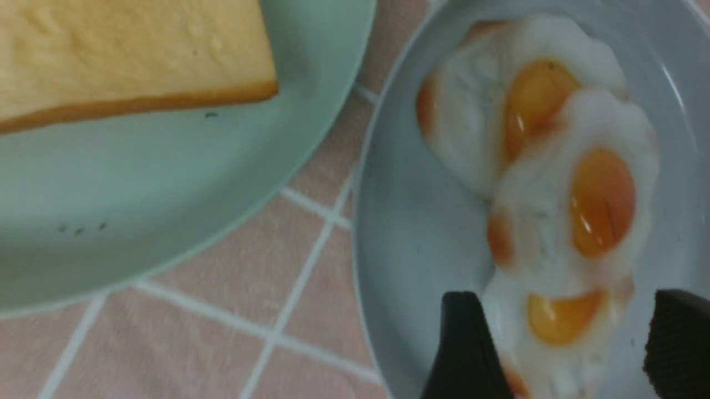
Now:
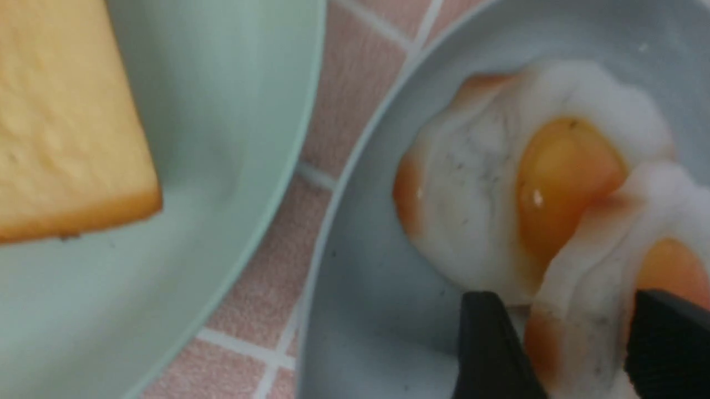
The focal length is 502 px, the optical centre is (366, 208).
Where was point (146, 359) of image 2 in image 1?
[264, 190]
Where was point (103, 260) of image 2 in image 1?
[229, 133]
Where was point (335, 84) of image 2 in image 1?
[378, 23]
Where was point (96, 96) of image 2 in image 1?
[241, 17]
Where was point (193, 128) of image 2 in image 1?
[285, 48]
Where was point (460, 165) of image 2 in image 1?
[466, 87]
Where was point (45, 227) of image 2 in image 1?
[213, 97]
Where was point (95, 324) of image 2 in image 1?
[225, 173]
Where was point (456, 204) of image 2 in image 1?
[461, 115]
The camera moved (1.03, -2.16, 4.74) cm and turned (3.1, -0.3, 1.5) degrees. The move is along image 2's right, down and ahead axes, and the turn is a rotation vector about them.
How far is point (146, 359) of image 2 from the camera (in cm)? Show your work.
Same point in image 1: (264, 190)
Lens distortion: small
Corrected for the turn = (264, 190) rotated by (-3.1, 0.3, -1.5) degrees = (267, 220)
Disparity in y = 220 - 359 = -139 px
Pixels from centre = 220 - 208 = 12 px
Depth = (focal length * move down - pixels from centre * move ahead) / disparity = (502 * (-2.16) - 12 * 4.74) / (-139) = (-1084.32 - 56.88) / (-139) = -1141.2 / (-139) = 8.2 cm
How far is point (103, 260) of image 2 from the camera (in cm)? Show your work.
Same point in image 1: (229, 133)
Lens distortion: small
Corrected for the turn = (229, 133) rotated by (-3.1, 0.3, -1.5) degrees = (231, 164)
Disparity in x = 231 - 103 = 128 px
Pixels from centre = 231 - 366 = -135 px
Depth = (focal length * move right - pixels from centre * move ahead) / disparity = (502 * 1.03 - (-135) * 4.74) / 128 = (517.06 - (-639.9)) / 128 = 1156.96 / 128 = 9.0 cm
